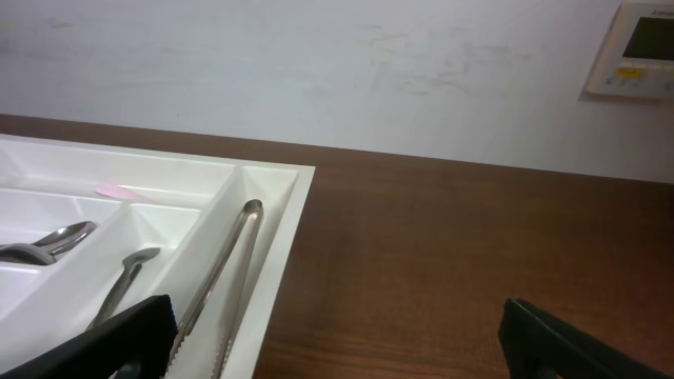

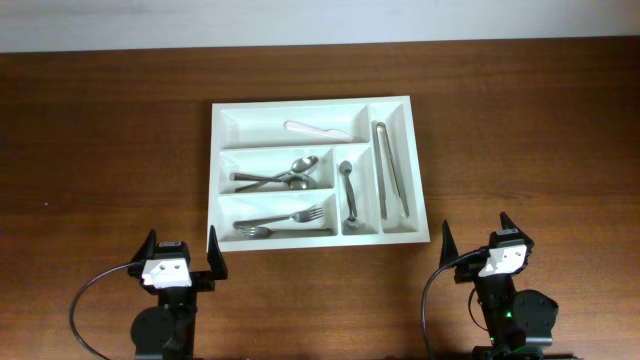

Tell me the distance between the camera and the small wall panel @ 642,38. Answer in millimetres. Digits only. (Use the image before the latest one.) 479
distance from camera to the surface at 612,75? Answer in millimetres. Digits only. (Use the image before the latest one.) 507
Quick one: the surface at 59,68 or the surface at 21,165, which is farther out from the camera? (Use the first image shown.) surface at 59,68
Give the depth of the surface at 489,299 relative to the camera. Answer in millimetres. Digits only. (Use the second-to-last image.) 328
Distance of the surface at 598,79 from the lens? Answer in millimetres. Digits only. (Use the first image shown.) 513
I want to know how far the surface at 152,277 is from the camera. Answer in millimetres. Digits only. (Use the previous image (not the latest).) 323
